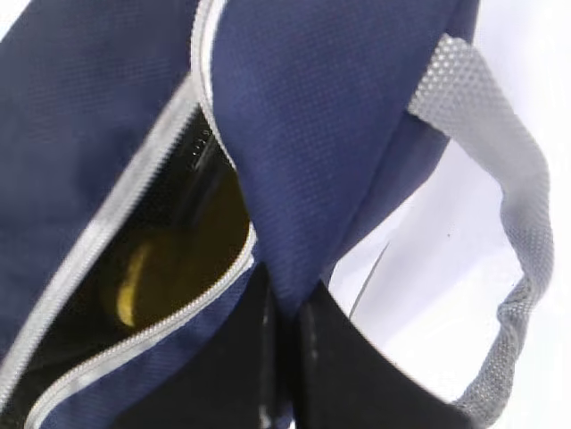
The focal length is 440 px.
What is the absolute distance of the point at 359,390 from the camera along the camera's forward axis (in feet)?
0.212

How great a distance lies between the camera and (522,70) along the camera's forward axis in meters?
0.323

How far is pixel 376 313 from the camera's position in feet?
1.083

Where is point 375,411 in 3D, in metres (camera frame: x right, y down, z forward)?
(0.012, 0.028, 0.058)

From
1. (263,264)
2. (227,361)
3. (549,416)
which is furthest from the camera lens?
(549,416)

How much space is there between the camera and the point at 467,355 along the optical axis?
0.323 metres

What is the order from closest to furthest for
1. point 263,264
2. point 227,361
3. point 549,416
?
point 227,361 < point 263,264 < point 549,416

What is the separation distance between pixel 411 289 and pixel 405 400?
28.1 centimetres

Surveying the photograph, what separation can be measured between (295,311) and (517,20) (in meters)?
0.322

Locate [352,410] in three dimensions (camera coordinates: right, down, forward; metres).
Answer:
(0.009, 0.028, 0.059)

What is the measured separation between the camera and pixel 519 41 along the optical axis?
323 millimetres

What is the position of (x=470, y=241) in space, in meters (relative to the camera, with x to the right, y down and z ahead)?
(0.136, 0.032, 0.327)

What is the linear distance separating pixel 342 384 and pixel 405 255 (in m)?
0.277

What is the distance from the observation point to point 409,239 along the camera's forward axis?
1.084 feet

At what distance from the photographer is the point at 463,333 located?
1.064 feet

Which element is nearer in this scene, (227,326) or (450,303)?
(227,326)

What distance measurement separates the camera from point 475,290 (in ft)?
1.067

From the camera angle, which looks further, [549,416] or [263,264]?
[549,416]

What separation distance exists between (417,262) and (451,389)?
3.72 inches

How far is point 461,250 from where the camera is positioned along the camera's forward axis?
0.327 m

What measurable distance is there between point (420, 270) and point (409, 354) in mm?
62

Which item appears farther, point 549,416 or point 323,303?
point 549,416
